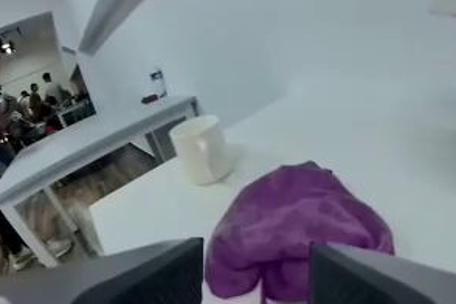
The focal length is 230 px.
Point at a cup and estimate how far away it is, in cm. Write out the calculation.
Pixel: (200, 148)
Edges: (182, 161), (225, 139)
Apparent size = √((225 - 182)² + (161 - 139)²) = 48 px
True size ≈ 7.4 cm
Depth = focal length · true size / apparent size = 230 · 7.4 / 48 = 35.5 cm
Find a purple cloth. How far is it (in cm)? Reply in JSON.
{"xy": [290, 217], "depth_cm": 21.8}
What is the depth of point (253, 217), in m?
0.24
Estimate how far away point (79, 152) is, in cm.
79.0
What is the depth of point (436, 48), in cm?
37.8
